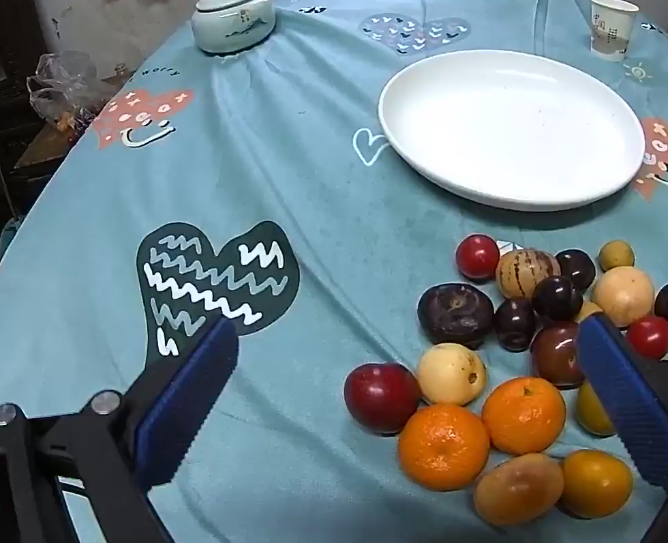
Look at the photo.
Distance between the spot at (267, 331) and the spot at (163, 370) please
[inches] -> 7.5 inches
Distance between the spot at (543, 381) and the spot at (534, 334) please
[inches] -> 1.7 inches
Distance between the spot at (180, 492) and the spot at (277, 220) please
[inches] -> 8.5 inches
